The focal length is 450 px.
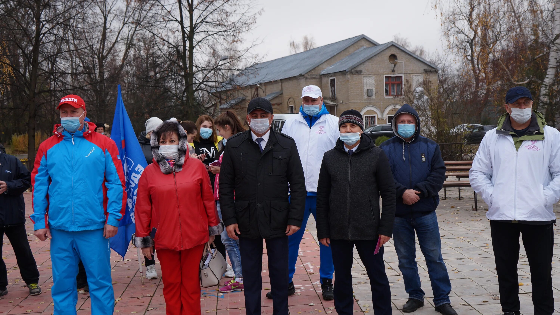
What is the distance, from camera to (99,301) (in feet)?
13.1

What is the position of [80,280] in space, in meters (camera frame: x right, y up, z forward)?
(-2.38, -1.46, 5.37)

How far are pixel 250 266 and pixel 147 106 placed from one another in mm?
19624

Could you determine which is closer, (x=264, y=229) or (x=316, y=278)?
(x=264, y=229)

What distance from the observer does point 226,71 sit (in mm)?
21219

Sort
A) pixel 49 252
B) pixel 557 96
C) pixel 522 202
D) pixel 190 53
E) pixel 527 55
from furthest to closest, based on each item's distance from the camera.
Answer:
pixel 190 53 > pixel 527 55 > pixel 557 96 > pixel 49 252 > pixel 522 202

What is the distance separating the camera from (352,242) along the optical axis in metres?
4.02

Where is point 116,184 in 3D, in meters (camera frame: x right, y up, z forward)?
(-1.48, -0.24, 4.08)

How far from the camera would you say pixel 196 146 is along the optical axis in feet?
18.9

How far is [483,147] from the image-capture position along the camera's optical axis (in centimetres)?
417

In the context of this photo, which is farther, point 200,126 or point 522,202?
point 200,126

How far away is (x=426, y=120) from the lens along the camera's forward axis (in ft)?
50.0

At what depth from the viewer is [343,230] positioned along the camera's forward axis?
12.9 ft

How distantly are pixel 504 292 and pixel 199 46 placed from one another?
18740 millimetres

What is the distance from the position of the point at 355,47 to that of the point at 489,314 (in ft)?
140

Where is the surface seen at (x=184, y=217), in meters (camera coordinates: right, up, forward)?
(-0.82, -0.51, 3.87)

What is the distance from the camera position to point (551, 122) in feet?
47.0

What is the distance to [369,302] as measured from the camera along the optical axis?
4.75 m

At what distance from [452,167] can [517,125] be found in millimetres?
6885

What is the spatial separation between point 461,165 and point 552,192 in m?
7.12

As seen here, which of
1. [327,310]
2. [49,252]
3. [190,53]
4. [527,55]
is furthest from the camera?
[190,53]

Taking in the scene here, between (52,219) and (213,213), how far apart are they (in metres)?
1.39

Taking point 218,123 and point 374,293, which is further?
point 218,123
